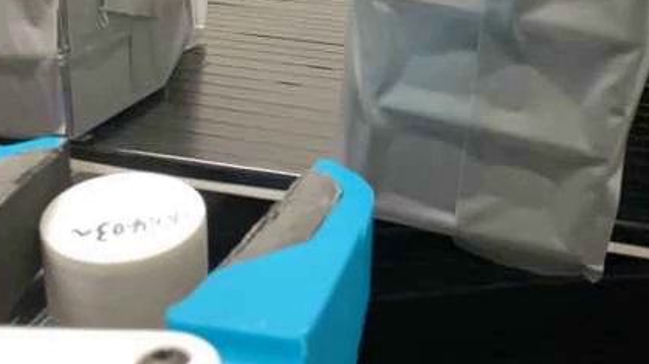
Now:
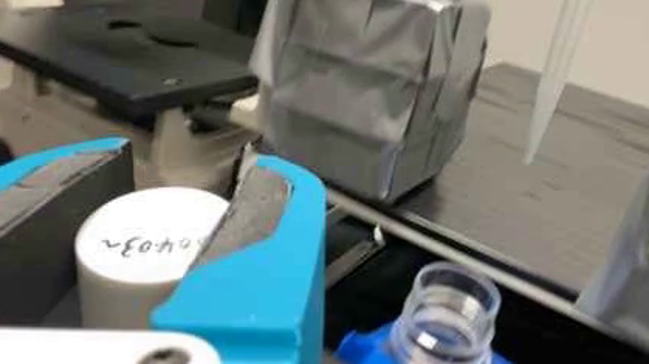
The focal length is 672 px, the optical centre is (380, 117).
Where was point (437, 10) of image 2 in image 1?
out of view
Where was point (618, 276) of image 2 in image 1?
[358, 147]
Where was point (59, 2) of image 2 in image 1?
out of view
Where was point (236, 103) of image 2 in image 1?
out of view
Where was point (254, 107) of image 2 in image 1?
out of view
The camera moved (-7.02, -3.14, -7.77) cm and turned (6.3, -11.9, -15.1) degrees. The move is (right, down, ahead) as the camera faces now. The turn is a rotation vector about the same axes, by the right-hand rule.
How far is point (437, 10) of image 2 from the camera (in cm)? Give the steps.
Match in image 1: out of view, so can't triangulate
Estimated depth ≈ 33.9 cm
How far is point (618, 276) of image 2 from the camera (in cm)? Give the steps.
Match in image 1: (358, 147)
Lens distortion: small
Corrected for the turn = (358, 147) rotated by (-6.3, 11.9, 15.1) degrees = (481, 234)
Shift in x = 481 - 618 = -137 px
Pixels from centre = 481 - 380 = 101 px
Depth = (focal length · move right - pixels from centre · move ahead) / shift = (672 · (-7.02) - 101 · (-7.77)) / (-137) = (-4717.44 - (-784.77)) / (-137) = -3932.67 / (-137) = 28.7 cm
